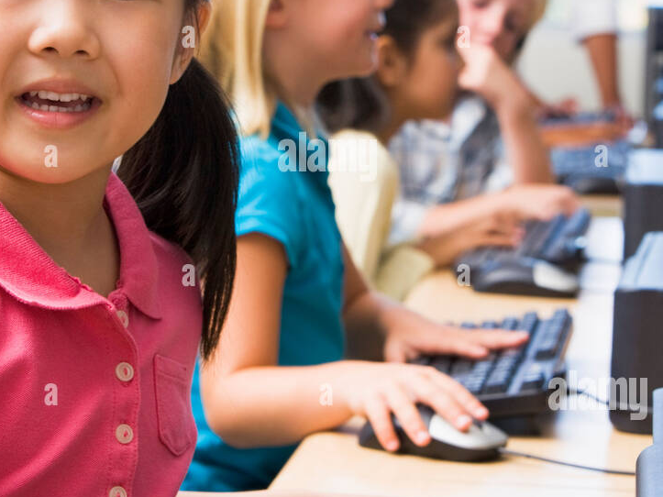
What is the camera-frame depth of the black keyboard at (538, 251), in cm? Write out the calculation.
Opposite edges: (459, 260), (585, 260)
Actual size across the view ≈ 17.5 cm
Size in pixels = 585 - 459 = 126 px
Focal length ≈ 1340 px
Distance = focal length × actual size / size in pixels = 1340 × 17.5 / 126 = 186.1 cm
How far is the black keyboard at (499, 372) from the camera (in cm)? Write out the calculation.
Opposite edges: (415, 362), (568, 344)
Actual size across the view ≈ 14.0 cm
Size in pixels = √((568 - 415)² + (362 - 344)²) = 154 px
Distance = focal length × actual size / size in pixels = 1340 × 14.0 / 154 = 121.8 cm
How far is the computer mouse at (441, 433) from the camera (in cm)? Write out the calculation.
Opposite edges: (363, 427), (504, 449)
Actual size across the view ≈ 11.5 cm
Size in pixels = √((504 - 363)² + (449 - 427)²) = 143 px
Distance = focal length × actual size / size in pixels = 1340 × 11.5 / 143 = 107.8 cm
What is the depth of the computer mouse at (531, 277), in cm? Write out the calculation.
Opposite edges: (470, 272), (579, 280)
Actual size across the view ≈ 14.3 cm
Size in pixels = √((579 - 470)² + (280 - 272)²) = 109 px
Distance = focal length × actual size / size in pixels = 1340 × 14.3 / 109 = 175.8 cm
